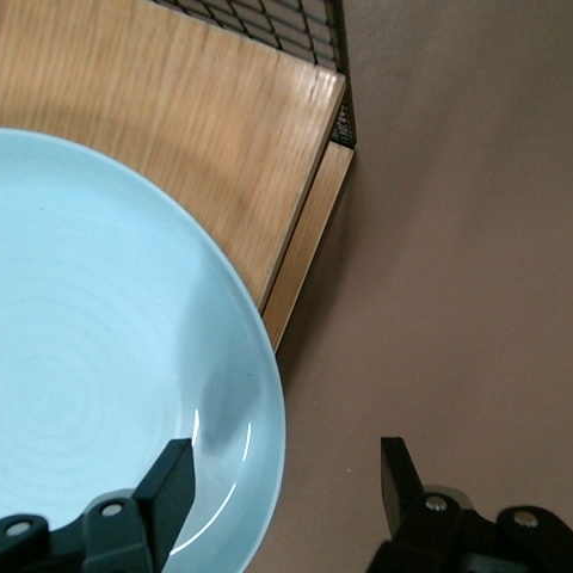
### From the camera, how far is the plate at [75, 358] in m? A rough figure will do.
0.17 metres.

### Could you tell me the side and height adjustment to line the gripper up with the plate at [75, 358] in m? A rough figure will do.
0.08 metres to the left / 0.03 metres up.

